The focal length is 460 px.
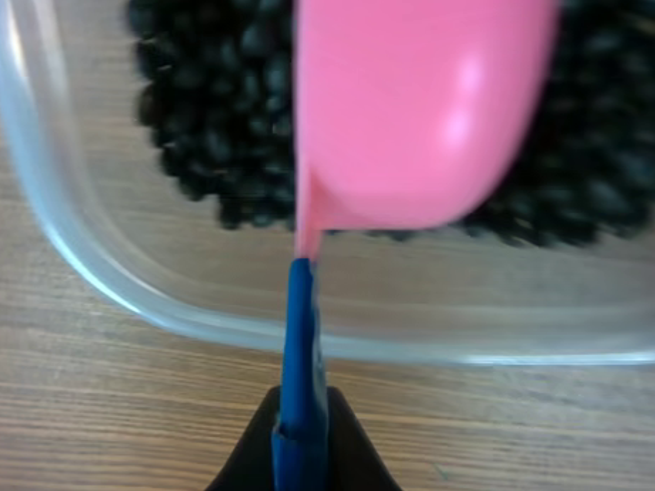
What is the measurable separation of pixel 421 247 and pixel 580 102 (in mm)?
75

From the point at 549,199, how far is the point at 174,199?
0.124 m

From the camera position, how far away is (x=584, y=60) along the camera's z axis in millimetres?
108

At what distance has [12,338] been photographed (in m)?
0.204

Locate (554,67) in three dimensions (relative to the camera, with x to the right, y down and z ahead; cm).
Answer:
(5.3, -4.2, 10.9)

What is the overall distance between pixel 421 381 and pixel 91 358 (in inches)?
5.91

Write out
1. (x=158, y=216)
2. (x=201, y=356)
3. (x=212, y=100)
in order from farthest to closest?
(x=201, y=356)
(x=158, y=216)
(x=212, y=100)

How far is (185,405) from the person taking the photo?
0.718 ft

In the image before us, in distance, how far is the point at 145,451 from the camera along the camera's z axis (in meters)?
0.236

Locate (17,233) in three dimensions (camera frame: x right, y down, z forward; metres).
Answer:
(-0.124, -0.005, 0.178)

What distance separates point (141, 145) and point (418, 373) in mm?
147

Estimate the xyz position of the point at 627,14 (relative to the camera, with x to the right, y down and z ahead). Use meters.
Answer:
(0.066, -0.051, 0.103)

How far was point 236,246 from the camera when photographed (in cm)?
17.7

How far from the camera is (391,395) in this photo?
21.0 cm

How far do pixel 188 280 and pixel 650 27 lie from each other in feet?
0.538

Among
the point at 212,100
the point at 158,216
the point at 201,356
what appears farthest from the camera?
the point at 201,356

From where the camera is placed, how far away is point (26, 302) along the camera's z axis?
19.4 cm

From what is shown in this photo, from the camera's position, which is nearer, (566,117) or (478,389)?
(566,117)

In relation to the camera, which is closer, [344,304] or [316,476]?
[316,476]

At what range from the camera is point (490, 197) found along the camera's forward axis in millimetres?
124

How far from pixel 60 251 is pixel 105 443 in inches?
4.51

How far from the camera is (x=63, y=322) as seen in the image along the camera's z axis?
19.8cm
